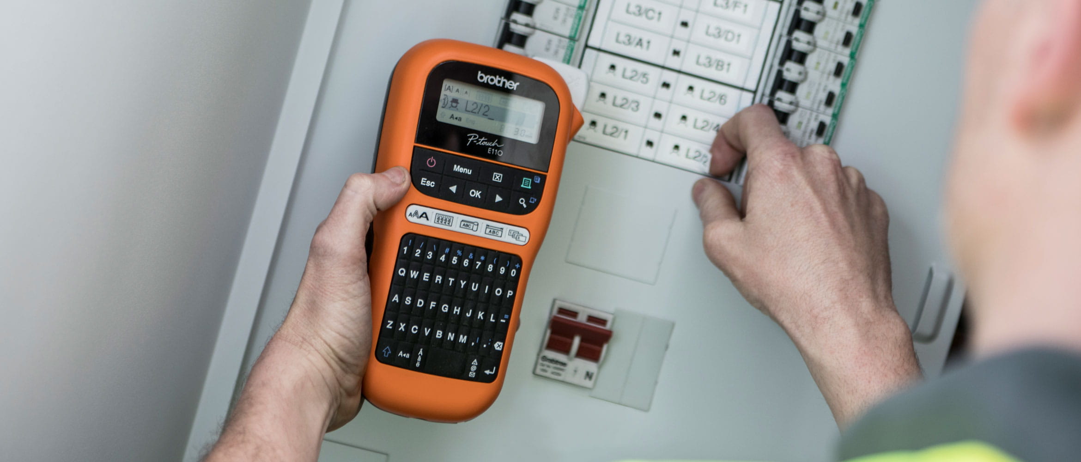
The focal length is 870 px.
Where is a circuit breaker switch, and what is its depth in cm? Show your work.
Location: (574, 344)
Endpoints: (559, 380), (588, 308)
Size in pixels = √((588 - 559)² + (380 - 308)²) = 78 px
Real size ≈ 4.6 cm
Distance from the camera = focal length · real size / size in pixels = 870 · 4.6 / 78 = 51.3 cm
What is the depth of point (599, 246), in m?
0.522
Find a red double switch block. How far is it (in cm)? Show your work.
Location: (579, 329)
Endpoints: (548, 327), (608, 341)
Size in pixels = √((608 - 548)² + (341 - 327)²) = 62 px
Real size ≈ 3.6 cm
Distance from the camera = focal length · real size / size in pixels = 870 · 3.6 / 62 = 50.5 cm
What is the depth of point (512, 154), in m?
0.460
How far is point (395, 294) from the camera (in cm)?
44.7
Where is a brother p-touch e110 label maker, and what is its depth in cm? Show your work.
Location: (461, 222)
Endpoints: (425, 416), (493, 50)
Size in pixels = √((493 - 425)² + (416 - 50)²) = 372 px
Real size ≈ 19.4 cm
Distance from the camera = focal length · real size / size in pixels = 870 · 19.4 / 372 = 45.4 cm
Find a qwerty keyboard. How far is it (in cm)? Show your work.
Location: (449, 308)
Endpoints: (420, 371), (477, 247)
Size in pixels = √((477 - 420)² + (371 - 247)²) = 136 px
Real size ≈ 7.2 cm
Distance from the camera = focal length · real size / size in pixels = 870 · 7.2 / 136 = 46.1 cm
